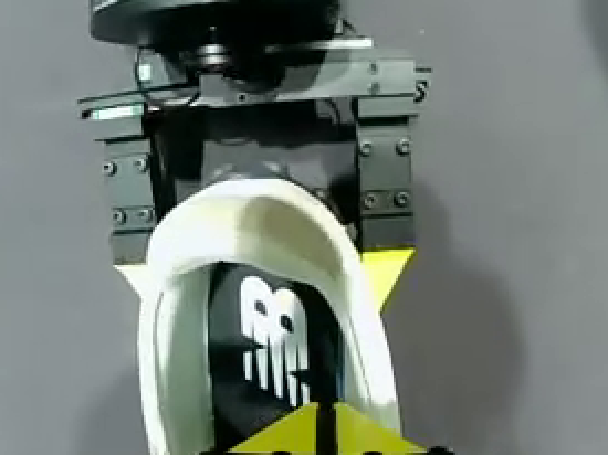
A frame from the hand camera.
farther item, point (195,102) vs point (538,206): point (538,206)
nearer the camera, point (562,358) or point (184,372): point (184,372)
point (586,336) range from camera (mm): 220
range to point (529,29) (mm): 236
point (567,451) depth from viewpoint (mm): 215
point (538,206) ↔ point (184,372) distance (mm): 192
